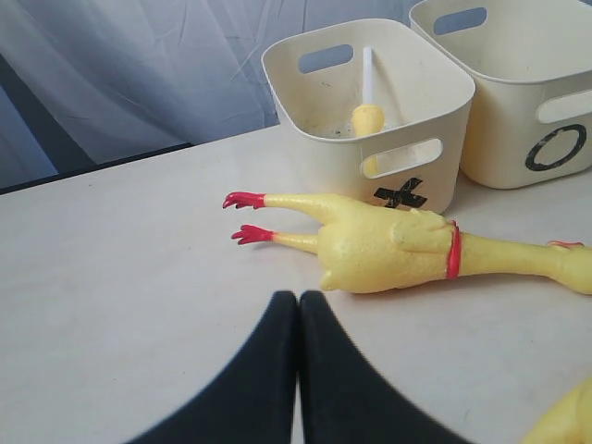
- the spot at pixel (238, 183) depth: 60.2 cm
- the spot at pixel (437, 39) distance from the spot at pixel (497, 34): 9.0 cm
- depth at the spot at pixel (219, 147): 67.1 cm
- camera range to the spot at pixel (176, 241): 53.8 cm
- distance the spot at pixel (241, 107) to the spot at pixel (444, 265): 55.5 cm
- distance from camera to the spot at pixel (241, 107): 84.7 cm
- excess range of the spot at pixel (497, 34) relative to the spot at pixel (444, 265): 24.2 cm
